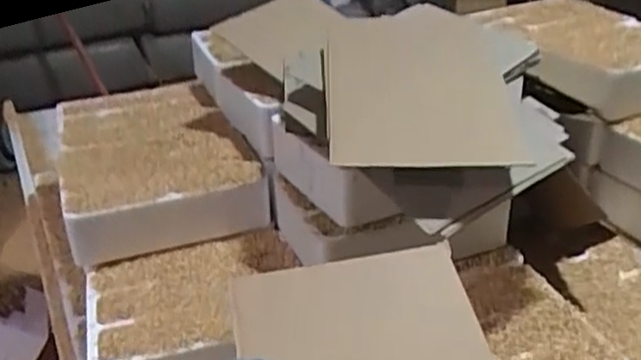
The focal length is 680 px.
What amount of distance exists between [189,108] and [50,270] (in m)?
0.304

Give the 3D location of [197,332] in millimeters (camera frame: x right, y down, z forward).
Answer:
(-126, 156, 697)

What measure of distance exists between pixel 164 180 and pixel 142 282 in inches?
4.96

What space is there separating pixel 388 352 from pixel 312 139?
0.813 feet

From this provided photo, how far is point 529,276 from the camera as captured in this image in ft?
2.436

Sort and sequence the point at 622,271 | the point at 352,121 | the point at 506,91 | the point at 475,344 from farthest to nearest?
the point at 352,121 → the point at 622,271 → the point at 506,91 → the point at 475,344

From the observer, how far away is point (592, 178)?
3.092 ft

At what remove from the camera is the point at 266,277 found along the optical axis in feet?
1.859

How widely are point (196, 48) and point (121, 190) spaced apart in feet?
1.165

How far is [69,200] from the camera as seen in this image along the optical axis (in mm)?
795

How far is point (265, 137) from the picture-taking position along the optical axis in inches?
33.78

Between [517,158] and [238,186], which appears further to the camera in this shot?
[238,186]

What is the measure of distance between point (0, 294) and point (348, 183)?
4.556 feet

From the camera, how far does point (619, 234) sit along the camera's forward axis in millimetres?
928

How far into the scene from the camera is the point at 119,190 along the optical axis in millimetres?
810

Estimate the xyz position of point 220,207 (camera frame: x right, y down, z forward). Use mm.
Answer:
(-119, 32, 809)

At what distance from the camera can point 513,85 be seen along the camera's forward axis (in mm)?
723

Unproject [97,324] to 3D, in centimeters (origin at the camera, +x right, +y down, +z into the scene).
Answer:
(-23.3, 15.1, 70.8)

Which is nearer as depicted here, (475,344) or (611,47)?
(475,344)

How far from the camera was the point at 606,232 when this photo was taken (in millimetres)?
917

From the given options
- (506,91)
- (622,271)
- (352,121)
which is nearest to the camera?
(506,91)

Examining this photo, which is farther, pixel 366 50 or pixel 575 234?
pixel 575 234

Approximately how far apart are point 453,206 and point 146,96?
0.619 meters
